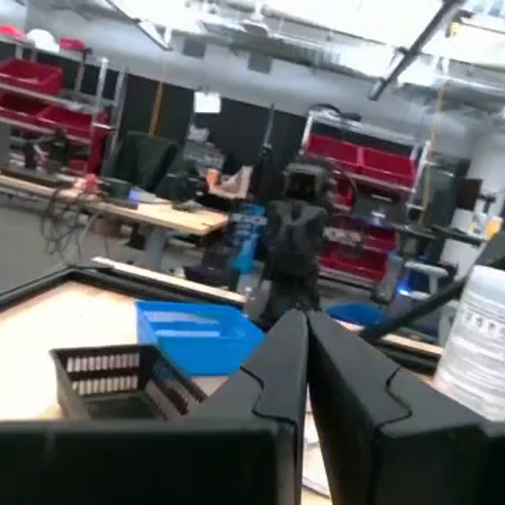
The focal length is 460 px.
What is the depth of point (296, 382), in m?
0.072
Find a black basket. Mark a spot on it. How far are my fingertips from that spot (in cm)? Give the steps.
Where the fingertips would meet: pixel (308, 336), depth ≈ 11.0 cm
Black basket: pixel (119, 380), depth ≈ 47.0 cm
Ahead = object depth − fingertip depth = 47.0 − 11.0 = 36.0 cm
Right of the fingertips ≈ -16.2 cm
Down from the fingertips ≈ 11.0 cm
Distance = √(ahead² + right² + down²) = √(36.0² + (-16.2)² + 11.0²) = 41.0 cm
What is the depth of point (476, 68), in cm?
414.8
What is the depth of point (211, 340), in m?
0.546
